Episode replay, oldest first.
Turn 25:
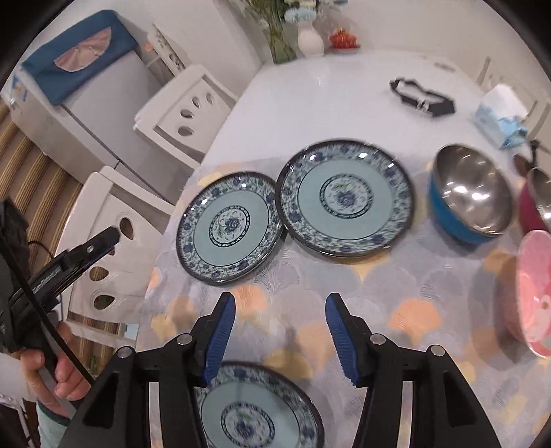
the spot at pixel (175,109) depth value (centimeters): 45.3
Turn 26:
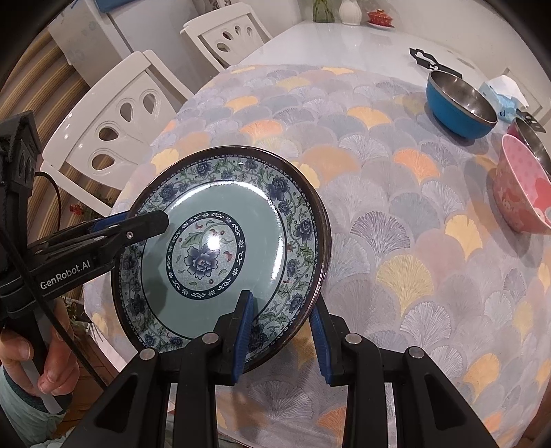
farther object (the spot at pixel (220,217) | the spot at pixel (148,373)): spot at pixel (220,217)
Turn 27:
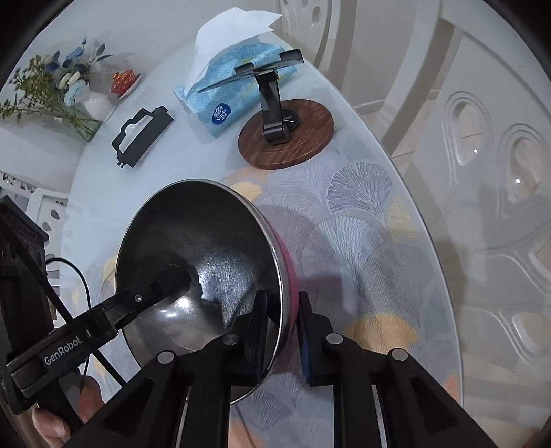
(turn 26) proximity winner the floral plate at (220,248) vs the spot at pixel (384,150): floral plate at (220,248)
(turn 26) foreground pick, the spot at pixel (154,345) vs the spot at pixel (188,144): spot at pixel (154,345)
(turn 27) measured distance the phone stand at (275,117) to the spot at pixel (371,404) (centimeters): 18.6
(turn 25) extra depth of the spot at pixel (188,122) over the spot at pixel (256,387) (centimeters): 30.3
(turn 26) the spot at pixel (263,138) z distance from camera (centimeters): 23.6
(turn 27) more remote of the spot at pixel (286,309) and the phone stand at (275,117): phone stand at (275,117)
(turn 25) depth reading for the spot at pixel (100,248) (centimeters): 14.8
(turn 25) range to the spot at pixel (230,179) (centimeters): 32.6
